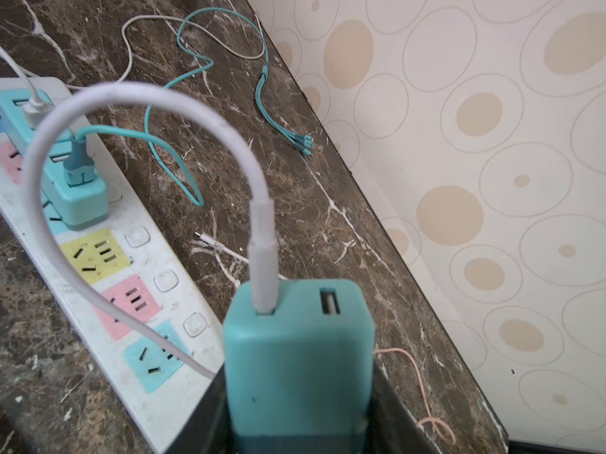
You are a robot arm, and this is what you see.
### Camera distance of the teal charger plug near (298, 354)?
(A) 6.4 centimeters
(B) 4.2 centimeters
A

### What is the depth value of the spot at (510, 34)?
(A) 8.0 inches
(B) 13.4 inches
B

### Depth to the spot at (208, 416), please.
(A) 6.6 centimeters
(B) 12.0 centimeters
A

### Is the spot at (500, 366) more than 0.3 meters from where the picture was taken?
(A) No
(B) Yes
B

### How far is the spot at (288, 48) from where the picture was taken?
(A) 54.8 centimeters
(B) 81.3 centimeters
A

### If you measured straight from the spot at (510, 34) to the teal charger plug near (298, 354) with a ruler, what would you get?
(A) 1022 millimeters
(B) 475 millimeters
B

